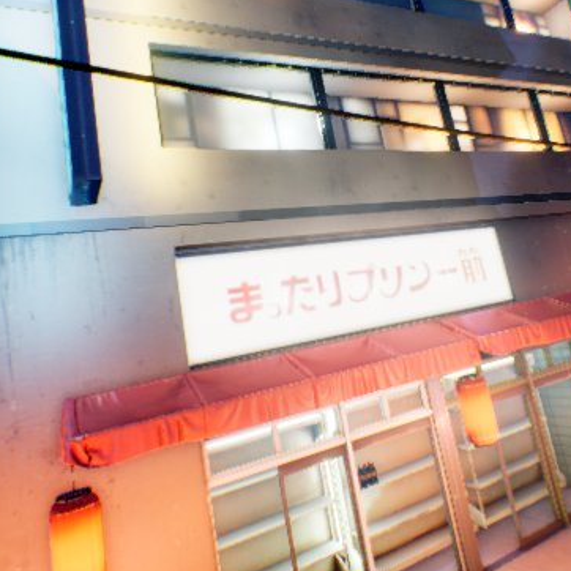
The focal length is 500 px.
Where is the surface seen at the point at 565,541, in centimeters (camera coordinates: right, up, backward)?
(448, -402, -816)

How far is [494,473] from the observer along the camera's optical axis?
10.00m

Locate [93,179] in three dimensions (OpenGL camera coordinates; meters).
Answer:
(-2.05, 1.19, -5.61)

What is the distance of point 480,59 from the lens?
9.76 meters

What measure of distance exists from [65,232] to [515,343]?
636 cm

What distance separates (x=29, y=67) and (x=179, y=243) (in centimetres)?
288

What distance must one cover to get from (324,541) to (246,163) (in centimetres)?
625

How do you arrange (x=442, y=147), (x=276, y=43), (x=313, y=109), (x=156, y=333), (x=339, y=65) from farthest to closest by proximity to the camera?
(x=442, y=147) → (x=339, y=65) → (x=276, y=43) → (x=156, y=333) → (x=313, y=109)

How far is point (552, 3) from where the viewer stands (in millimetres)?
12243

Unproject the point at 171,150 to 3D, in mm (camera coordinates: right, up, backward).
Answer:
(-1542, 1882, -6939)

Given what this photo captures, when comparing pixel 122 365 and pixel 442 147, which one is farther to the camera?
pixel 442 147

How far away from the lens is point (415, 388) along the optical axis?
30.8ft

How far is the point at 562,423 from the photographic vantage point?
10.3 m

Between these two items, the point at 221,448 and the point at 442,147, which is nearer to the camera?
the point at 221,448

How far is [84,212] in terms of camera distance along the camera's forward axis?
252 inches

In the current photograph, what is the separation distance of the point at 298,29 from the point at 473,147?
4.91 metres

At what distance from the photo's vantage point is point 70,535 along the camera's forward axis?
5240mm

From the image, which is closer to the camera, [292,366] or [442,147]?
[292,366]

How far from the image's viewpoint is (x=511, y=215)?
9289mm

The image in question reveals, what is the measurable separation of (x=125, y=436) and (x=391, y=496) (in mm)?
5869

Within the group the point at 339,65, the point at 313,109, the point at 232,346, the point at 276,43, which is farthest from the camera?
the point at 339,65

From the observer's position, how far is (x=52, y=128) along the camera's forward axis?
642cm

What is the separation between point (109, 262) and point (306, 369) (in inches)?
108
